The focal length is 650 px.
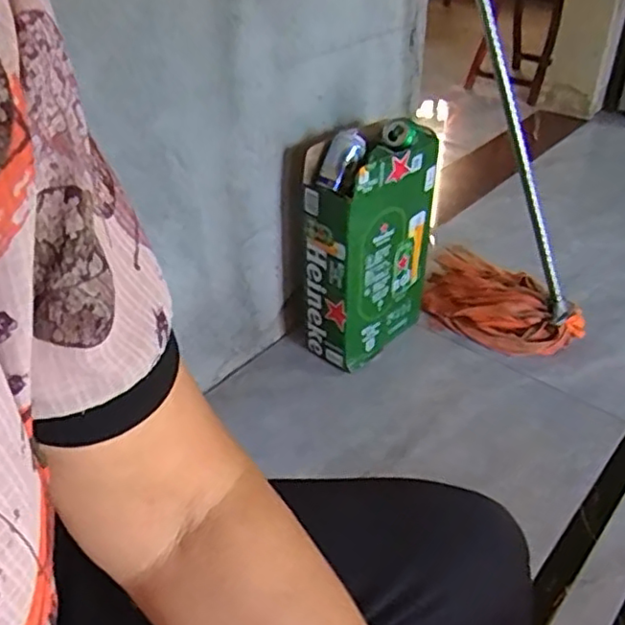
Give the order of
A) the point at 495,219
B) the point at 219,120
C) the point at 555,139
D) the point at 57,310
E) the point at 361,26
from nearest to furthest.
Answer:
the point at 57,310 < the point at 219,120 < the point at 361,26 < the point at 495,219 < the point at 555,139

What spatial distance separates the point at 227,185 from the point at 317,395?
0.491 metres

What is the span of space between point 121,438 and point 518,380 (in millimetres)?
1203

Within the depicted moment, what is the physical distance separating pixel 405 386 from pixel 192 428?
3.622 ft

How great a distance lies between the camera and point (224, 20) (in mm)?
1018

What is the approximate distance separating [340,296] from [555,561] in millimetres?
600

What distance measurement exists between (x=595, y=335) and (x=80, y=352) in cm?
145.0

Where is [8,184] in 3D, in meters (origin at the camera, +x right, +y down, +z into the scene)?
(-0.092, -0.039, 0.195)

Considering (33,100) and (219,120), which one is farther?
(219,120)

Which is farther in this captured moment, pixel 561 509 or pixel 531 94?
pixel 531 94

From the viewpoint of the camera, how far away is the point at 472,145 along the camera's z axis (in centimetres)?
261.5

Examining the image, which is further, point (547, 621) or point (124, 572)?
point (547, 621)

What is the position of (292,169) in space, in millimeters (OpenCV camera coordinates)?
(-38, -275, 1243)

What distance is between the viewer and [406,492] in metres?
0.508

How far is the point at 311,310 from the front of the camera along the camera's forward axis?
136.4 cm

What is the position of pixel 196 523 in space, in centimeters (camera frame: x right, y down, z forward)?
(-5.8, 10.4, 32.0)

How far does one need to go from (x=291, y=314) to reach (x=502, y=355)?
1.551ft

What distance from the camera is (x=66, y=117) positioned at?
210mm

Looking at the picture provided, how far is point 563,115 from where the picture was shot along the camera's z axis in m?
2.623

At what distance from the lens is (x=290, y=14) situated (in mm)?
1097

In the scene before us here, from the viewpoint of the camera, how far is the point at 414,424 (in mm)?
1315

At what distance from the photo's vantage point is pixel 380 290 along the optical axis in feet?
4.421

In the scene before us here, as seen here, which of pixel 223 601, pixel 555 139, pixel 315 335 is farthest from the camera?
pixel 555 139
